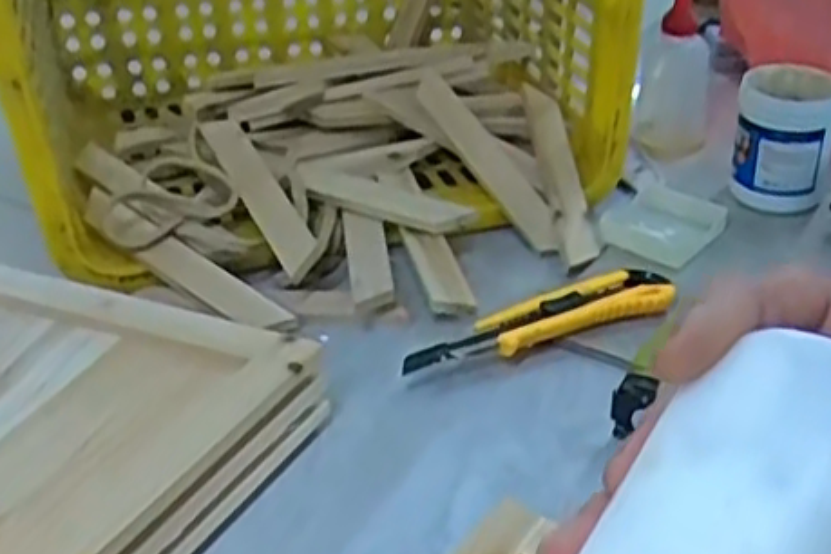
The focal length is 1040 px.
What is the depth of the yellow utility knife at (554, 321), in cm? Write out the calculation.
Edges: (401, 364), (674, 285)
Real span across the view: about 18.3 cm
Span in pixels = sqrt((674 - 401)^2 + (364 - 285)^2) = 284 px
Depth = focal length * real span / span in pixels = 1040 * 18.3 / 284 = 67.0 cm
